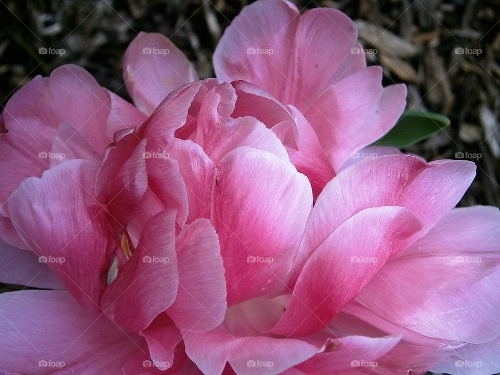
Question: How far into the scene is the green leaf located at 413,128, counting from the camera (centimeters)? Digits only.
Answer: 27.1

Question: Would you mind estimating how wide the flower petal located at 259,221 is (centimeters)? Digits only.
Answer: 2.3

Question: What is the distance between the camera and the flower petal located at 259,221 (centimeters)? Digits only.
Answer: 18.9

Question: In three-dimensional space, how far apart are the green leaf located at 413,128 and the flower petal located at 259,221 (centimeters)? Digits only.
Answer: 10.3

